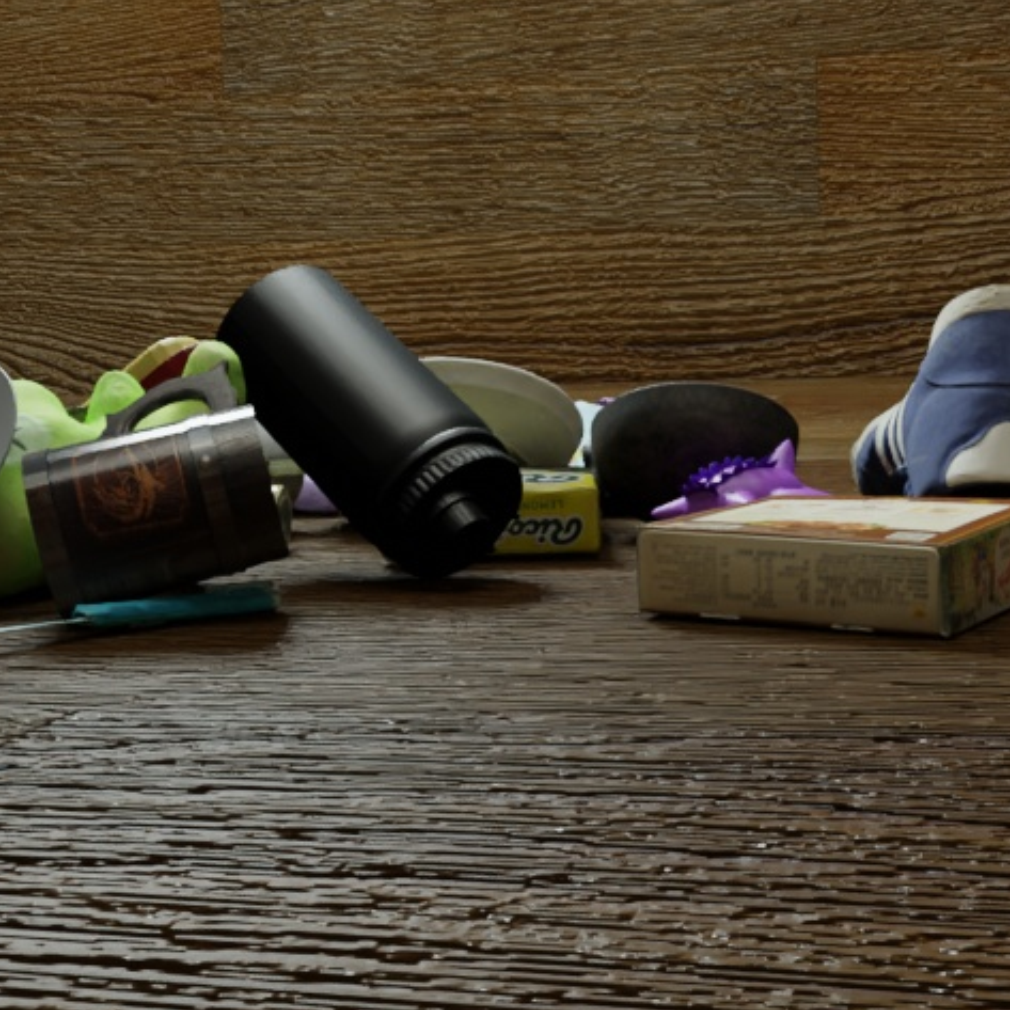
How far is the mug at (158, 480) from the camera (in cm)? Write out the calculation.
Opposite edges: (31, 525), (271, 445)
Actual size parallel to the image plane ~ 11.9 cm
Apparent size = sqrt((271 - 31)**2 + (525 - 445)**2) = 253 px
Focal length ~ 1960 px
Depth = focal length * actual size / apparent size = 1960 * 11.9 / 253 = 92.2 cm
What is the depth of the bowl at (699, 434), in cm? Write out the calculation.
Opposite edges: (602, 511), (794, 416)
Actual size parallel to the image plane ~ 12.4 cm
Apparent size = sqrt((794 - 602)**2 + (511 - 416)**2) = 214 px
Depth = focal length * actual size / apparent size = 1960 * 12.4 / 214 = 113.6 cm
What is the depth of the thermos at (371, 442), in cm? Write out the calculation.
Opposite edges: (237, 298), (491, 552)
Actual size parallel to the image plane ~ 18.9 cm
Apparent size = sqrt((491 - 237)**2 + (552 - 298)**2) = 359 px
Depth = focal length * actual size / apparent size = 1960 * 18.9 / 359 = 103.2 cm
